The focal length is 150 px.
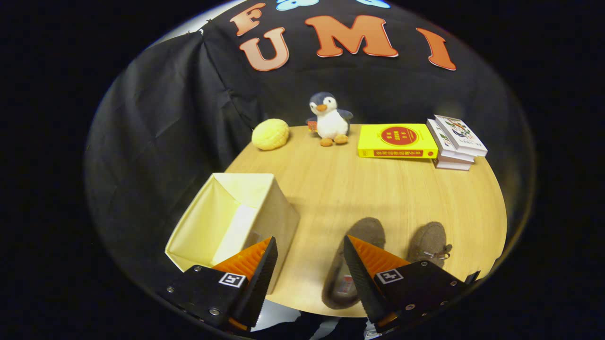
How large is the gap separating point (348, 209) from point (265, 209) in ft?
0.696

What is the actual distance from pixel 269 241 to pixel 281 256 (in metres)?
0.199

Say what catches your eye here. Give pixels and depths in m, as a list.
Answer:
- yellow book [397,140]: 0.426 m
- round yellow bun-shaped plush [270,134]: 0.590 m
- box [267,217]: 0.238 m
- penguin plush [329,117]: 0.529 m

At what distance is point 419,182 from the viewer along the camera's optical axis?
0.357m

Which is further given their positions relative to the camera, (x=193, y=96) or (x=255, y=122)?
(x=255, y=122)

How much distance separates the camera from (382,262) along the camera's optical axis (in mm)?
84

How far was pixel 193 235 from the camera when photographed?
0.261 meters

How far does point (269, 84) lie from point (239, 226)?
0.858 meters

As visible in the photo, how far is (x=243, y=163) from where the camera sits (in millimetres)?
645

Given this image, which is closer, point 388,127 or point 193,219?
point 193,219

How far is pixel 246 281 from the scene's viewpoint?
0.209 ft

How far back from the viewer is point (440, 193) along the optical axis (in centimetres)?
30.6

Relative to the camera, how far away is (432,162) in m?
0.385

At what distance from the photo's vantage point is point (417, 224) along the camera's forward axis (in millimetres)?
277

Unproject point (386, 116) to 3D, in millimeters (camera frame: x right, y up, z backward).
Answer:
(382, 328, -626)

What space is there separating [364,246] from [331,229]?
0.231 meters

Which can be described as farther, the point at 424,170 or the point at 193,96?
the point at 193,96

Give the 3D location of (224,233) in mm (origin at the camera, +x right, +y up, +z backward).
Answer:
(-233, -183, -363)
